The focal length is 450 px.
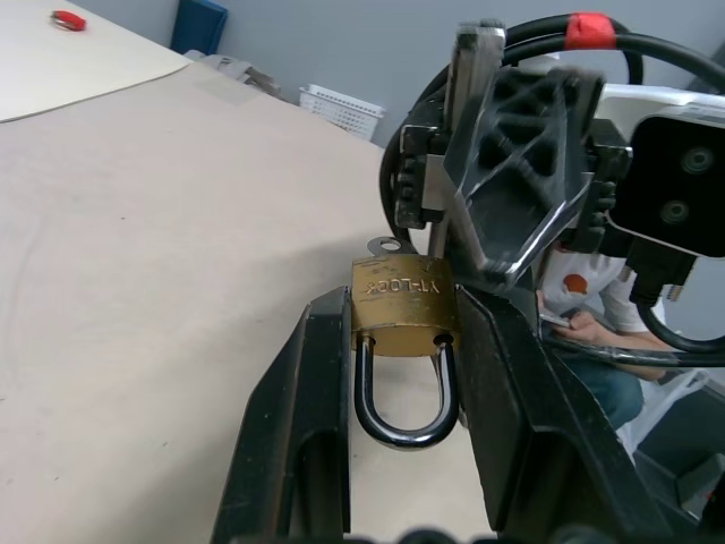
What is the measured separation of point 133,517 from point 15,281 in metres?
0.12

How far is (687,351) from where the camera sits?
18.9cm

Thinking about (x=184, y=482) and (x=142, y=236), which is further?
(x=142, y=236)

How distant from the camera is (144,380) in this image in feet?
0.60

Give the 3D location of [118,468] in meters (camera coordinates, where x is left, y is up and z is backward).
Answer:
(0.084, -0.066, -0.152)

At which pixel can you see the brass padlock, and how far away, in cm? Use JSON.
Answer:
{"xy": [403, 307], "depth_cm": 10.0}

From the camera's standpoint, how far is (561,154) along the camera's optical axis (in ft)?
0.28

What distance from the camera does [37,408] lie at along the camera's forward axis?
0.509 ft

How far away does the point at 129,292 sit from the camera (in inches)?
8.54

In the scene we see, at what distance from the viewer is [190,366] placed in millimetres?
198

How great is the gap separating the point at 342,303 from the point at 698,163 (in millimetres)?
124

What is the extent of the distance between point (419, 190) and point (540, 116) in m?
0.04

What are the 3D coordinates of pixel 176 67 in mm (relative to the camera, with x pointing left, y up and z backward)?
(228, 255, -538)

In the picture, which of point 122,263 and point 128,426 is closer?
point 128,426

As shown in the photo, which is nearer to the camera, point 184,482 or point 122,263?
point 184,482

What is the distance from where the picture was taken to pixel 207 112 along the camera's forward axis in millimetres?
461

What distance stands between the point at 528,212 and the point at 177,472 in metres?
0.15

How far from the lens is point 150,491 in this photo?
151 mm
